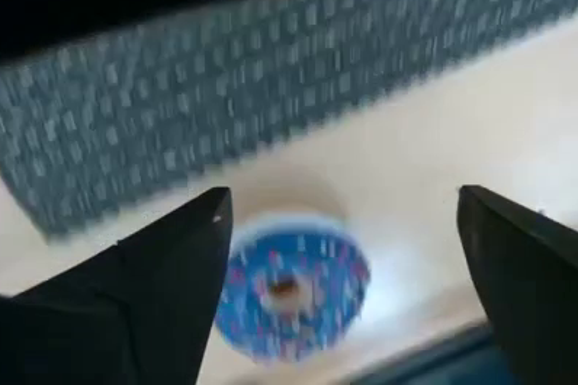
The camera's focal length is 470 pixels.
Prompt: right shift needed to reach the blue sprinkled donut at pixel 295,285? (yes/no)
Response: No.

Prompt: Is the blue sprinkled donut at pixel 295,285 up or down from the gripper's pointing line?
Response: Down.

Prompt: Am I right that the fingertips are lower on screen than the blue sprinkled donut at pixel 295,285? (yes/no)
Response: No.

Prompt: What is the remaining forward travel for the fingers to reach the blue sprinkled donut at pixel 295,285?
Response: 0.7 inches.

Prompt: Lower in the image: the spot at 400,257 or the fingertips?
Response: The spot at 400,257.

